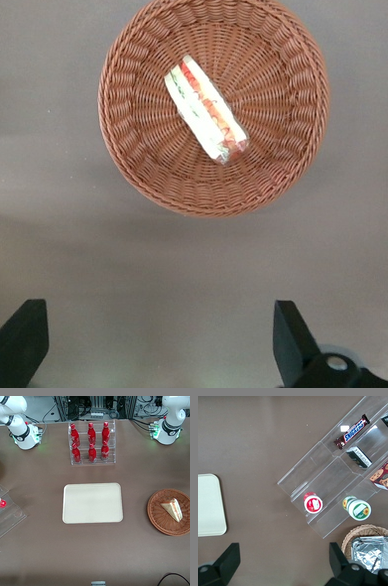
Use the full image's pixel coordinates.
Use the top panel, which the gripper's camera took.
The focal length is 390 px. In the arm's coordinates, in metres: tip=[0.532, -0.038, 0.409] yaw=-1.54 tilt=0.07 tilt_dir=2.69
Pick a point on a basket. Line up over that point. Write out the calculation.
Basket: pixel (140, 138)
Going straight down, the gripper lands at: (190, 156)
Gap right in the picture ~ -0.071 m
Gap up in the picture ~ 0.027 m
Picture right, in the arm's axes = (cos(yaw), sin(yaw)) = (cos(-1.54), sin(-1.54)) = (0.031, -1.000)
Picture up, in the arm's axes = (-sin(yaw), cos(yaw)) = (1.000, 0.031)
Move = gap right * picture right + gap up * picture up = -0.071 * (0.031, -1.000) + 0.027 * (1.000, 0.031) = (0.025, 0.072) m
Goal = tip + move = (0.532, -0.038) + (0.025, 0.072) = (0.557, 0.034) m
Length of the move = sqrt(0.025**2 + 0.072**2) = 0.076 m
Lined up before moving (within 0.02 m)? 0.076 >= 0.02, so no
